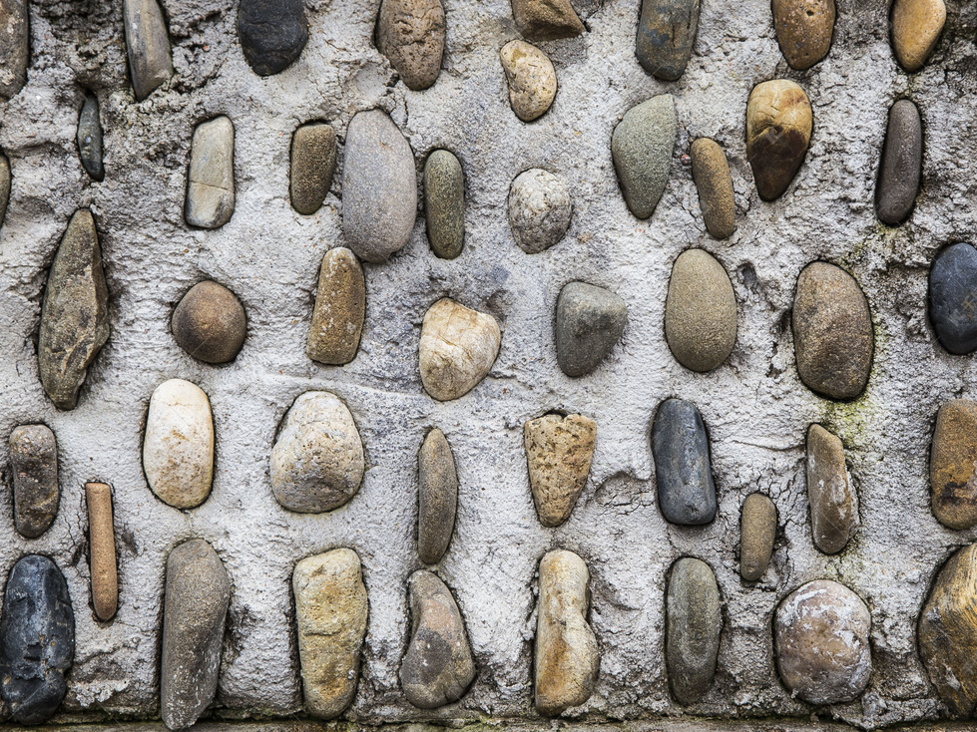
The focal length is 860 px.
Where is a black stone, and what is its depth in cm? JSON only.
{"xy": [35, 640], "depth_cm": 48.9}
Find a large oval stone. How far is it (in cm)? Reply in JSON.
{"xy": [962, 629], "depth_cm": 49.9}
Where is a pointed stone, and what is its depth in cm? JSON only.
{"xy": [73, 311], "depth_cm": 48.9}
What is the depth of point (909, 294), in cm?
51.2
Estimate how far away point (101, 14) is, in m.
0.499
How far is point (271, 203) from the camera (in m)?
0.504
